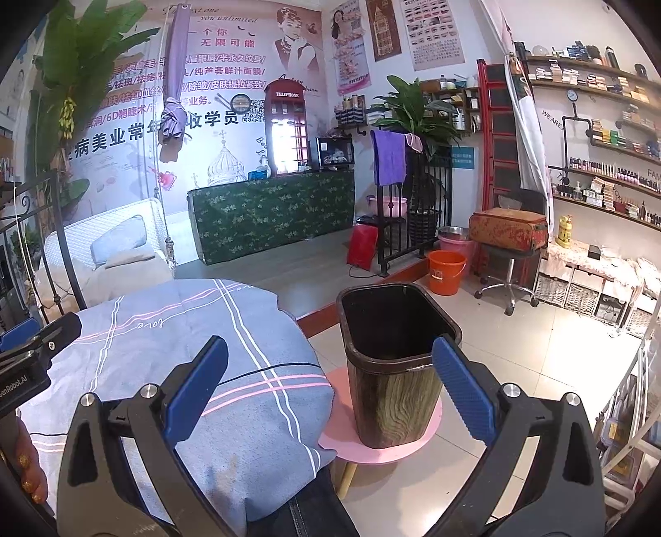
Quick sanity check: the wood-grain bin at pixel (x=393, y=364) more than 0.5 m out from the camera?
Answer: nope
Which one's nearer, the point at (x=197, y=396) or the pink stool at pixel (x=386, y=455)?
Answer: point at (x=197, y=396)
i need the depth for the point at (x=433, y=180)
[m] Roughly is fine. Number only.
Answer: 2.1
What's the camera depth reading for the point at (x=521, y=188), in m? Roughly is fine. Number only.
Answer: 1.4
